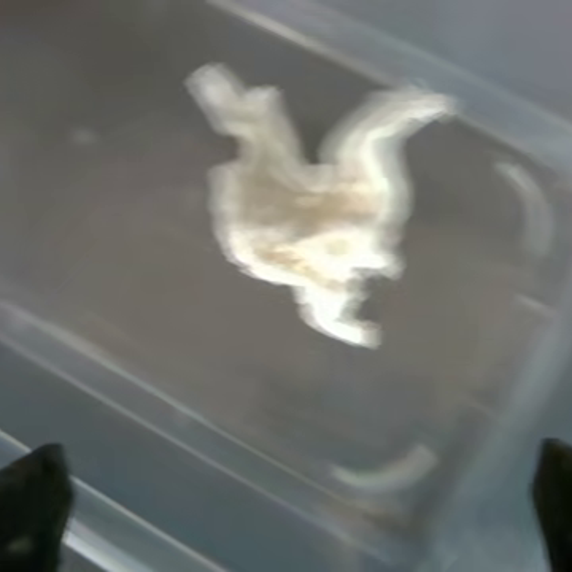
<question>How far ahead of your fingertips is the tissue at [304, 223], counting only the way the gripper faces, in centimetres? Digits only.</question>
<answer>13.5</answer>
